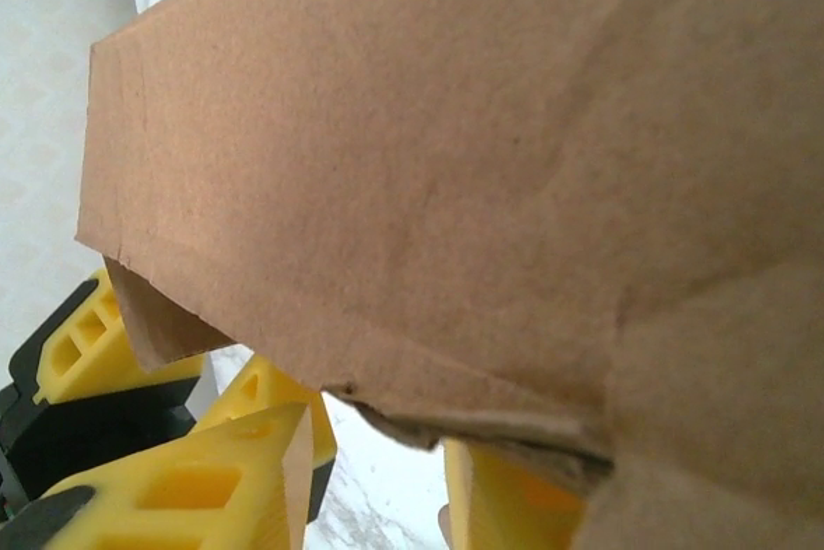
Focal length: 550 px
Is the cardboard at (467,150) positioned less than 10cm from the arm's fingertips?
Yes
